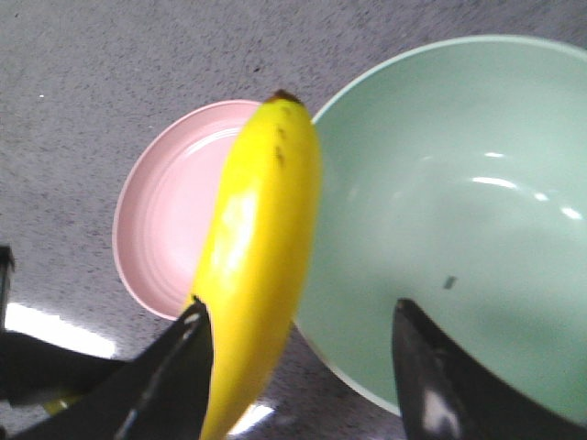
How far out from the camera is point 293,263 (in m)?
0.16

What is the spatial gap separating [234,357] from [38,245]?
1.341ft

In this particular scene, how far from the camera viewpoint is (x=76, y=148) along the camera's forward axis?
20.26 inches

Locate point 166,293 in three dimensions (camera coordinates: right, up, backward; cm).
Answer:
(-10.8, -6.9, -37.4)

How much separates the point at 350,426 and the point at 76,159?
1.332 ft

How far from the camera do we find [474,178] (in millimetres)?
297

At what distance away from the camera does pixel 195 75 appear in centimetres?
47.6

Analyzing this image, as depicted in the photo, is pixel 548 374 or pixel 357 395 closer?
pixel 548 374

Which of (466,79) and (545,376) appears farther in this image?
(466,79)

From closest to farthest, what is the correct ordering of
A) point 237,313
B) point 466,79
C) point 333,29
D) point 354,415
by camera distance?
1. point 237,313
2. point 466,79
3. point 354,415
4. point 333,29

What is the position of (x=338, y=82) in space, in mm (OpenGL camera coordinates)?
(36, 111, -392)

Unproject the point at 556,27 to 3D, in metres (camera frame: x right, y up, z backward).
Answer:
(0.188, 0.133, -0.329)

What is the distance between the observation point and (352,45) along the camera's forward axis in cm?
40.2

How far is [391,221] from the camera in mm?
307

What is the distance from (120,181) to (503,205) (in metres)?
0.36

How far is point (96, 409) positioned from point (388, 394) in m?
0.16

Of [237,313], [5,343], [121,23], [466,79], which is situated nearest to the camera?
[237,313]

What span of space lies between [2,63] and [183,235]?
496 millimetres

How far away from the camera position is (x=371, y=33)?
39.8 cm

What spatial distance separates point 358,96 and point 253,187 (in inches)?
5.53

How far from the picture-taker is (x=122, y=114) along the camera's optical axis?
0.50m

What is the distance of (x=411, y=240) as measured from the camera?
0.30 m

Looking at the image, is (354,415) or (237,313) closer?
(237,313)
